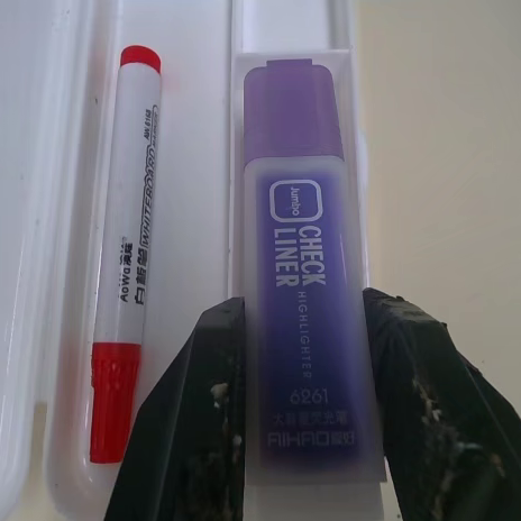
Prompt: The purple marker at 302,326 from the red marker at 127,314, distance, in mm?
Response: The distance is about 72 mm.

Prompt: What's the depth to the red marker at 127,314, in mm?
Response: The depth is 135 mm.

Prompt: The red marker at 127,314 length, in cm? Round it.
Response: Around 13 cm long.

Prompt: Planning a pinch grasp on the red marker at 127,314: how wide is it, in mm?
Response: Looks like 14 mm.

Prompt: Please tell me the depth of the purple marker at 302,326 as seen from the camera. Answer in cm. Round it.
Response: Maybe 8 cm.

